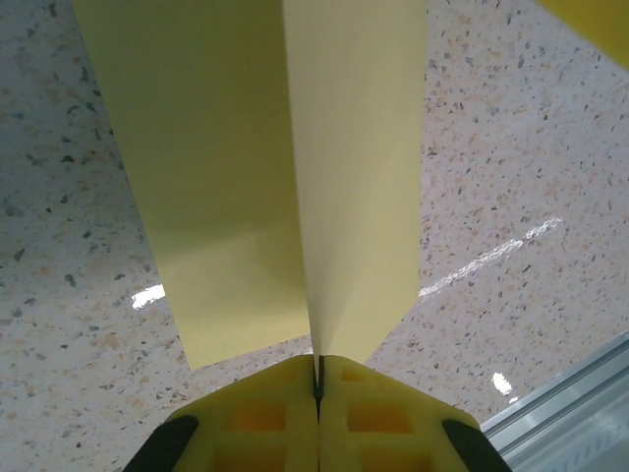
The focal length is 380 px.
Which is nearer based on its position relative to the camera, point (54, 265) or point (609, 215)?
point (54, 265)

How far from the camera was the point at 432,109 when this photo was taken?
5.21 inches

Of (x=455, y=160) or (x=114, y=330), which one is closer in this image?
(x=114, y=330)

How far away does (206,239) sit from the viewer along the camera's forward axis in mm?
119

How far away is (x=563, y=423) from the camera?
0.869 feet

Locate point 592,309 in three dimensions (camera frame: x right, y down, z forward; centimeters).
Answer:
(16.2, 4.3, 22.1)

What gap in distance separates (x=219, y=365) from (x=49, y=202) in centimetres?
7.8

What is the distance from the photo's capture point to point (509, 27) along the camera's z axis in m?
0.13

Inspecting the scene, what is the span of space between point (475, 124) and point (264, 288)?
9.8 cm

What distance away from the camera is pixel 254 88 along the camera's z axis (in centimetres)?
10.7

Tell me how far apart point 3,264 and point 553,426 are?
320 mm

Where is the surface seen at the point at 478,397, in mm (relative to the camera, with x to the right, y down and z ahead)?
(92, 91, 214)

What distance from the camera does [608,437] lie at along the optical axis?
0.30m

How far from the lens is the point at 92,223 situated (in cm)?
10.7

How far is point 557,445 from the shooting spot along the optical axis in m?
0.28

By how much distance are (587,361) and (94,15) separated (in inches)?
12.03

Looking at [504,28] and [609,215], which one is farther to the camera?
[609,215]
